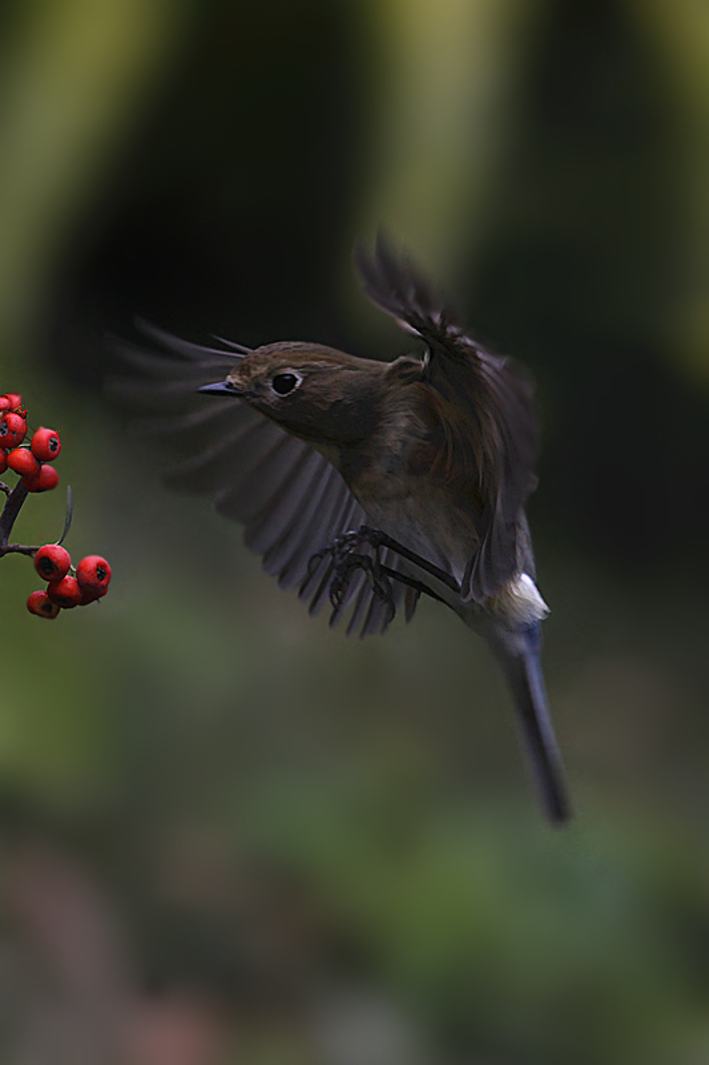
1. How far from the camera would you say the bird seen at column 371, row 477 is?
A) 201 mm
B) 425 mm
B) 425 mm
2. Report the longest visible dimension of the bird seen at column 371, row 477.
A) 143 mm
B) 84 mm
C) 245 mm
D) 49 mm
A) 143 mm
